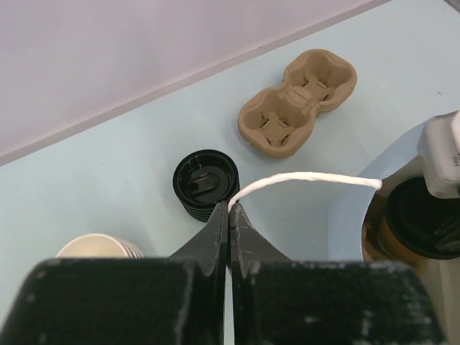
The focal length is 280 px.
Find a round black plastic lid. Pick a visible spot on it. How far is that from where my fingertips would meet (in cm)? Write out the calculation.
Where the fingertips would meet: pixel (229, 208), depth ≈ 14.9 cm
Round black plastic lid: pixel (414, 213), depth ≈ 29.4 cm
Forward = object depth - fingertip depth = 29.4 - 14.9 = 14.5 cm
Right of the fingertips ≈ 19.4 cm
Down from the fingertips ≈ 2.4 cm
Straight-line distance = √(forward² + right² + down²) = √(14.5² + 19.4² + 2.4²) = 24.3 cm
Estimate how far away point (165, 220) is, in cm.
44.2
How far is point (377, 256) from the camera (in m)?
0.388
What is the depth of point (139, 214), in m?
0.448
